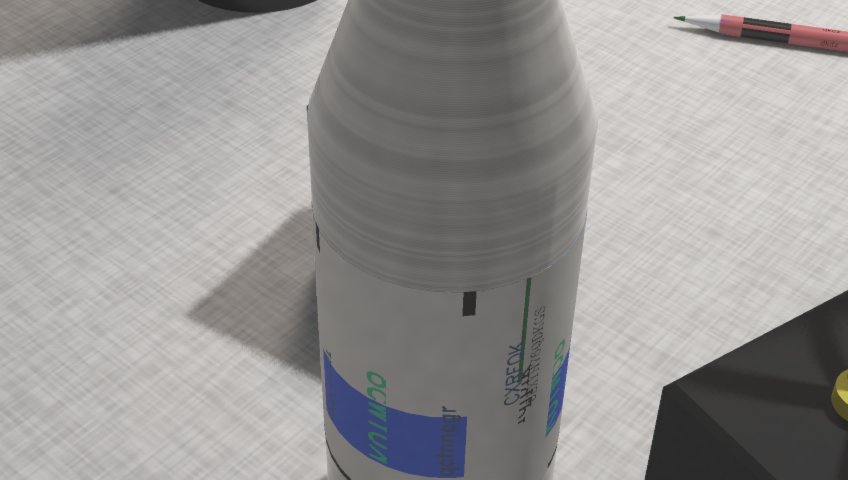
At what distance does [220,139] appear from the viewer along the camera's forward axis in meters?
0.49

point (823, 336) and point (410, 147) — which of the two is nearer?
point (410, 147)

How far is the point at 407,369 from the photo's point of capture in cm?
27.9

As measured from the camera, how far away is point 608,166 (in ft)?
1.57

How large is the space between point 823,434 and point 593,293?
0.416ft

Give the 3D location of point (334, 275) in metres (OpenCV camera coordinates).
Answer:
(-0.019, 0.008, 0.276)

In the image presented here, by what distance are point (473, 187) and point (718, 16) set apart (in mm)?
329

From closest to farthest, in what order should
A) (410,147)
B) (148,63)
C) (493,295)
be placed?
(410,147) → (493,295) → (148,63)

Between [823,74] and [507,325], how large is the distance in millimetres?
304

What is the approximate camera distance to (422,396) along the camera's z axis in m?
0.28

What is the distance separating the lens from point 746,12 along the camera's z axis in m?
0.56

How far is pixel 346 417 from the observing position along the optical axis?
0.997 feet

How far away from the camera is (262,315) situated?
1.374 ft

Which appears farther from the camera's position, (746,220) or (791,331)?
(746,220)

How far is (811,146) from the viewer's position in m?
0.49

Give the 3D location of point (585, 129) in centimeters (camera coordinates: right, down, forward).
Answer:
(3.2, -2.2, 25.8)

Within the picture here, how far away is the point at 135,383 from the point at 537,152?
0.636 ft

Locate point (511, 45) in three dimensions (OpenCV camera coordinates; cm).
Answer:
(1.6, -3.6, 23.8)

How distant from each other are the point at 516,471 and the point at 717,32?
29.6 centimetres

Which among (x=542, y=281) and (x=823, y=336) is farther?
(x=823, y=336)

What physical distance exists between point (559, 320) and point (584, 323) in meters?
0.14

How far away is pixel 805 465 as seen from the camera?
0.30m

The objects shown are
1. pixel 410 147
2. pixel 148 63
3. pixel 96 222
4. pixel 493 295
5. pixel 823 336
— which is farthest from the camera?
pixel 148 63
